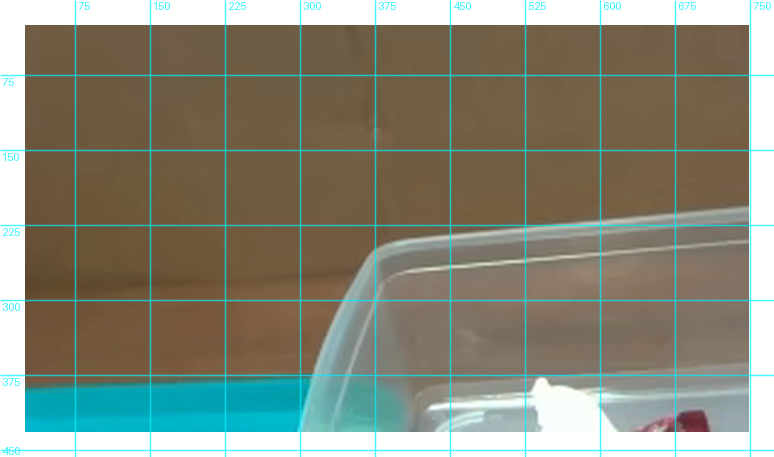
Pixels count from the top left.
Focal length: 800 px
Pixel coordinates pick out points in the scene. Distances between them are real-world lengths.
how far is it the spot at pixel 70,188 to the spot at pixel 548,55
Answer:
Approximately 16.2 inches.
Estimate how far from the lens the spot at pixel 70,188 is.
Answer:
Approximately 27.1 inches.
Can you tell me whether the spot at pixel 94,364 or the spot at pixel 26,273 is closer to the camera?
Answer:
The spot at pixel 94,364.
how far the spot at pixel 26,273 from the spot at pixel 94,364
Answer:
Approximately 7.9 inches.
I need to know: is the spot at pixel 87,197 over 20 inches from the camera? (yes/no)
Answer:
Yes.
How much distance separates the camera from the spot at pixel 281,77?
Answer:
Approximately 23.9 inches.
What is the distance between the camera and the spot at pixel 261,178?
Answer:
Approximately 25.3 inches.
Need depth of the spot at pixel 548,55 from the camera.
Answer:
Approximately 22.1 inches.
